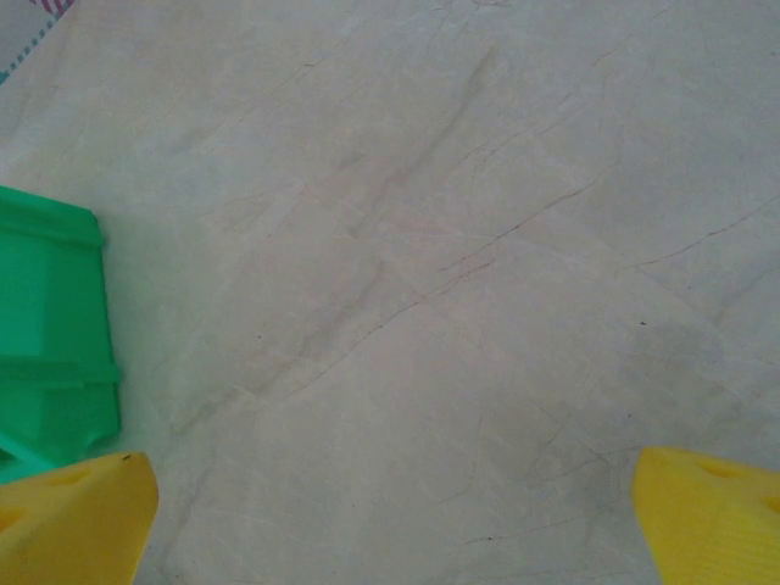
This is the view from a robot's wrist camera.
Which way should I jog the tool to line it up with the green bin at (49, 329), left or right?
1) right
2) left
2)

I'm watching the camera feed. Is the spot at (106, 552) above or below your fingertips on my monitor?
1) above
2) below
2)

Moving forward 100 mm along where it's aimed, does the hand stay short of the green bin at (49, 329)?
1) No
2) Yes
2)

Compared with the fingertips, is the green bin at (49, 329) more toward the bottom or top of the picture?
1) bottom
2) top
2)

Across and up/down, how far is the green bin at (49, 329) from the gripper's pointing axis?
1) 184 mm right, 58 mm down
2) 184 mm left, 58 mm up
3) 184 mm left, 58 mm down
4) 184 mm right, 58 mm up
3)

